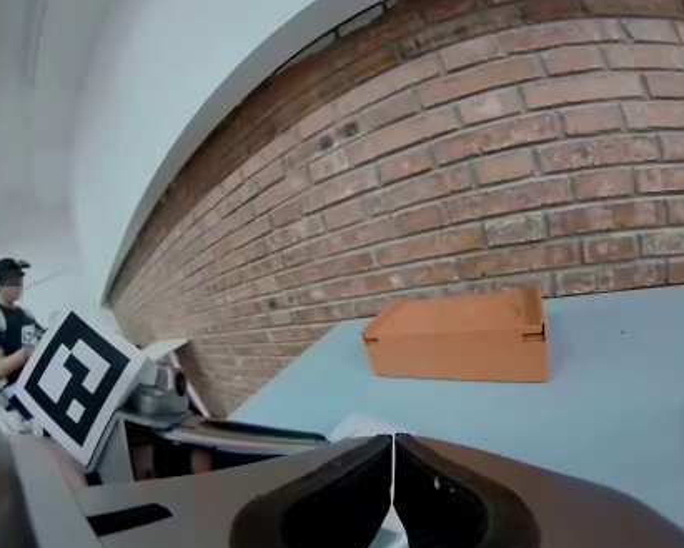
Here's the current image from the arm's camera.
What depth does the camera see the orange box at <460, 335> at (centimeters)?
25.8
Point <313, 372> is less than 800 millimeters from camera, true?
Yes
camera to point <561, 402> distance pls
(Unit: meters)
0.173
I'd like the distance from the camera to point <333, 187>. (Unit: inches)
23.2
